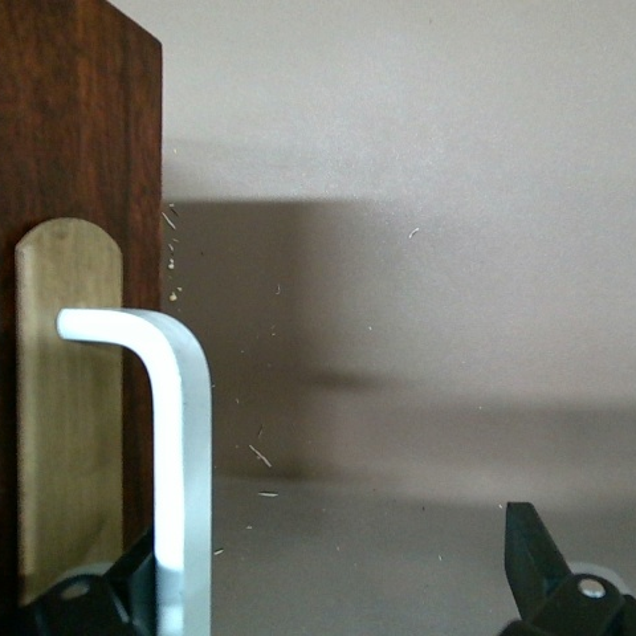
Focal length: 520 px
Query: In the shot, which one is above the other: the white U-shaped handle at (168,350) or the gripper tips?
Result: The white U-shaped handle at (168,350)
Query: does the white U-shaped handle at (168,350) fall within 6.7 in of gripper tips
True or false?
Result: True
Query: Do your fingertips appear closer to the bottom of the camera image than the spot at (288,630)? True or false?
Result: False
